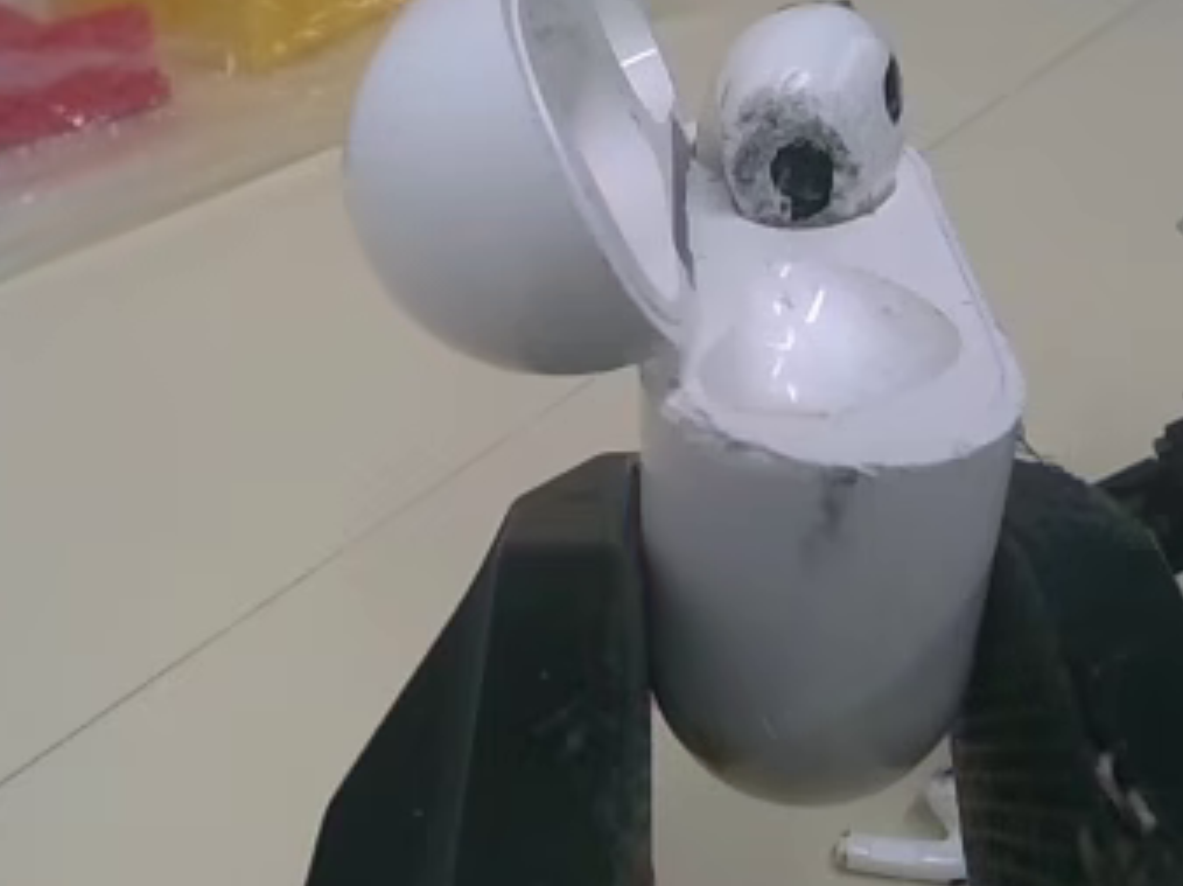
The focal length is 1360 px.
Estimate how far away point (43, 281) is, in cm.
35.2
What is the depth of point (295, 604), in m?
0.245
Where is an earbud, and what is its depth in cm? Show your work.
Pixel: (806, 85)
Edge pixels: (810, 5), (810, 225)
Size in pixels = 225 − 5 = 220 px
Physical size ≈ 1.3 cm
Distance = focal length × physical size ÷ size in pixels = 1360 × 1.3 ÷ 220 = 8.0 cm
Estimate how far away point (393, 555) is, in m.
0.257
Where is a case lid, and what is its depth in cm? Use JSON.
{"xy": [519, 145], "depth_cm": 6.6}
